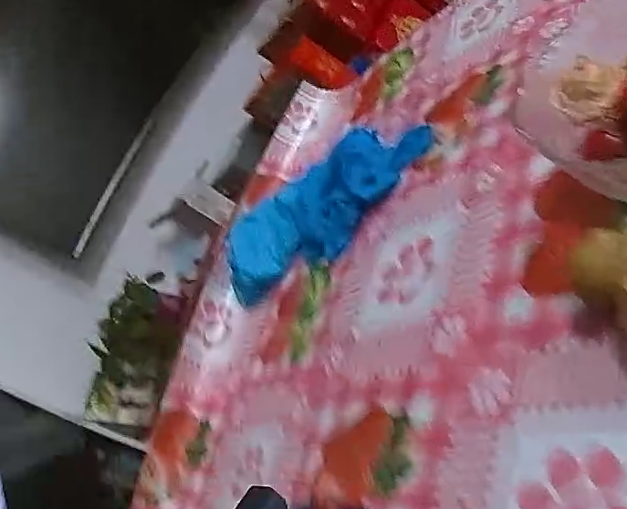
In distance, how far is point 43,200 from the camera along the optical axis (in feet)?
5.746

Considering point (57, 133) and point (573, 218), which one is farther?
point (57, 133)

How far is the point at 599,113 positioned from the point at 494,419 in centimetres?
12.2

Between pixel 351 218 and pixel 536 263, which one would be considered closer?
pixel 536 263

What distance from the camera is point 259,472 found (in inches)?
13.51

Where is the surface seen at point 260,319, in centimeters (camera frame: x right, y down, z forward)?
(-4.5, 5.3, 47.1)

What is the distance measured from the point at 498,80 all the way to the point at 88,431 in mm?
1496

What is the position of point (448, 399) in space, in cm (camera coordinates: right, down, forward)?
(5.6, 6.1, 22.5)

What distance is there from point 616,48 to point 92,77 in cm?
208.4

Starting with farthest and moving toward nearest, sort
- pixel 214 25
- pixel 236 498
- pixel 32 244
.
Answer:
pixel 214 25 > pixel 32 244 > pixel 236 498

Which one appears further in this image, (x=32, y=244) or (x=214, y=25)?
(x=214, y=25)

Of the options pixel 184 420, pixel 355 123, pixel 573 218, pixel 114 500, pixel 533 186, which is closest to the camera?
pixel 573 218

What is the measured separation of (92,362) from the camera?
178.5cm

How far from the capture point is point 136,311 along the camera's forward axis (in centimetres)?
176.7

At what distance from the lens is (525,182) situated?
0.257m

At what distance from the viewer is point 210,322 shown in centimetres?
49.7

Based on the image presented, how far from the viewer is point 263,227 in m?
0.507

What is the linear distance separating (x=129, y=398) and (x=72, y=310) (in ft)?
1.199

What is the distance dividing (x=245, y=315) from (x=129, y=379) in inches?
55.34

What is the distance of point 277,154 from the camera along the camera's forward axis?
580 millimetres

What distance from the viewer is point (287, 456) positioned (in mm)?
323

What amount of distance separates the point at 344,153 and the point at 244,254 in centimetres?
13.8

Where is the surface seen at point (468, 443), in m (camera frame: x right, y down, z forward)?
(0.059, 0.073, 0.202)
